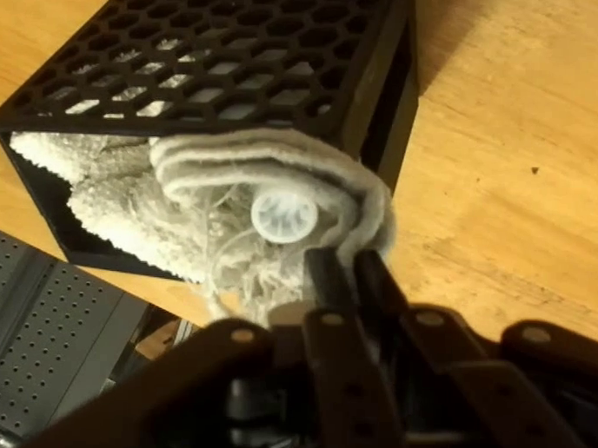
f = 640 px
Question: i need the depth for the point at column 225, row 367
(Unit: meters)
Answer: 0.111 meters

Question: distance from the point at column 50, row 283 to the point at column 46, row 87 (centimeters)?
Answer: 101.5 centimeters

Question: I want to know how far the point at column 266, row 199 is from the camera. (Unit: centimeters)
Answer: 17.8 centimeters

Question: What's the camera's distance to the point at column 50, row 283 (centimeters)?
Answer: 116.8 centimeters

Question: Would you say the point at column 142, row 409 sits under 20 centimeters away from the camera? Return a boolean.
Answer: True

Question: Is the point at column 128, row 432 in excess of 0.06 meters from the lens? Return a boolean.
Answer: True

